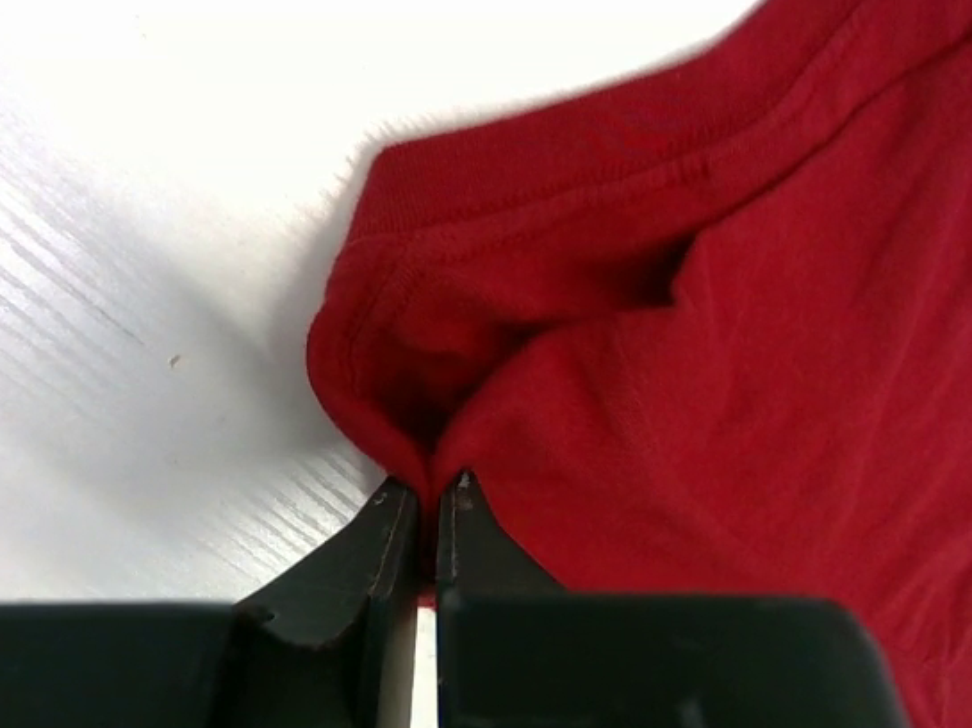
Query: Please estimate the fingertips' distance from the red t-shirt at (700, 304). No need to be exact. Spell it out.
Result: Three inches.
